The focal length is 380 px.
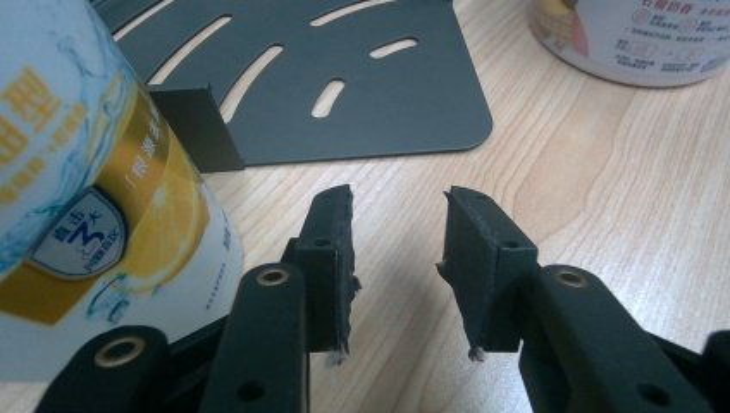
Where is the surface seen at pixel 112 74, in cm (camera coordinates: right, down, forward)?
(-4.4, -2.3, 6.5)

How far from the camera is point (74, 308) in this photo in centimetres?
6.6

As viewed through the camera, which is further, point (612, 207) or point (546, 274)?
point (612, 207)

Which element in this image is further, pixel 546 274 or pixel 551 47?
pixel 551 47

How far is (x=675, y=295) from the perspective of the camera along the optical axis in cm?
11.6

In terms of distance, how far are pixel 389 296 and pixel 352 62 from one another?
0.114 metres

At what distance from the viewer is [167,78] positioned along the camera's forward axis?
6.83 inches

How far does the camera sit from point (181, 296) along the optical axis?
90 millimetres

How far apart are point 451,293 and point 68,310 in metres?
0.095

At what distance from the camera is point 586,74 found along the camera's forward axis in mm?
170

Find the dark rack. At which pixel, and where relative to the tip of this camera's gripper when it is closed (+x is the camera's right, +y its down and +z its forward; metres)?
[345,78], offset (-0.019, -0.066, 0.057)

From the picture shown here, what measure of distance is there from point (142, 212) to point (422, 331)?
0.264 feet

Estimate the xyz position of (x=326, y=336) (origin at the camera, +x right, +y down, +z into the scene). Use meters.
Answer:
(-0.008, 0.026, 0.076)

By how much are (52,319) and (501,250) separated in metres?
0.080

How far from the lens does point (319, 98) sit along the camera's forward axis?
0.164 metres

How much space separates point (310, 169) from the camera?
0.144 meters

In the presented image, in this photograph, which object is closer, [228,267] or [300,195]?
[228,267]

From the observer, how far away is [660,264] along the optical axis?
12.1cm
